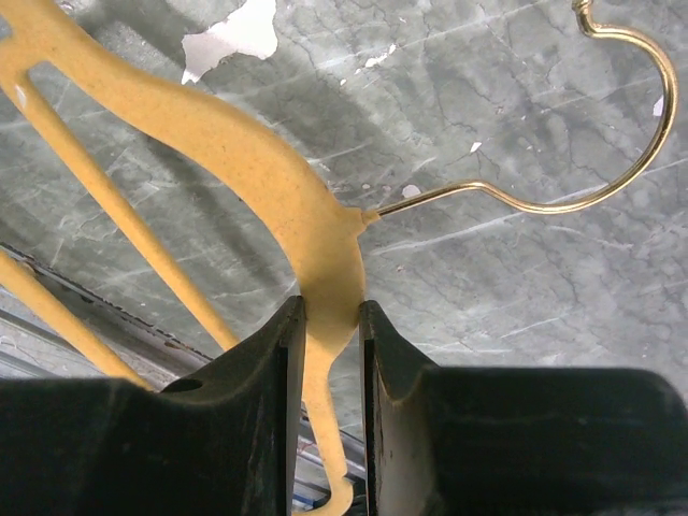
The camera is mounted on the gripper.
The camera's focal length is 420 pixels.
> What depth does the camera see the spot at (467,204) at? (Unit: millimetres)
172 millimetres
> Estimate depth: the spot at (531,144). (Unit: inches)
6.2 inches
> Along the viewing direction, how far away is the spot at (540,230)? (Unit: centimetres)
18.3 centimetres
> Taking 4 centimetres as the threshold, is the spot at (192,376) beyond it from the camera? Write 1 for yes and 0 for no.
1
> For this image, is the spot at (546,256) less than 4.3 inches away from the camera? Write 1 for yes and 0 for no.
0
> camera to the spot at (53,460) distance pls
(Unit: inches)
1.2 inches
